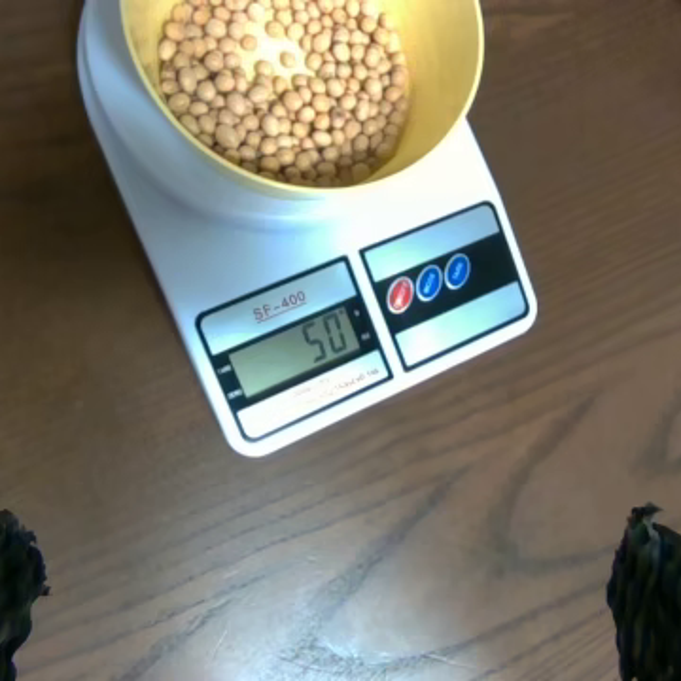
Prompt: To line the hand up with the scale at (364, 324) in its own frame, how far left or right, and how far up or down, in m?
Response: 0.014 m right, 0.034 m down

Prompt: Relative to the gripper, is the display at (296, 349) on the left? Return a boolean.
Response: true

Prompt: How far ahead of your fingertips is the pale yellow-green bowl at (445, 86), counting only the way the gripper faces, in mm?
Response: 170 mm

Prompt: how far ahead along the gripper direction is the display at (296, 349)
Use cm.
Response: 15.1 cm

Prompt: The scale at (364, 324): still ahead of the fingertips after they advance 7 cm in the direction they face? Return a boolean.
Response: true

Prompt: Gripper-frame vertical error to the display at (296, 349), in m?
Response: 0.040 m down

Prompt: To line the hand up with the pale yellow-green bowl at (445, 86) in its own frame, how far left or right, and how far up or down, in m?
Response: 0.042 m right, 0.057 m up

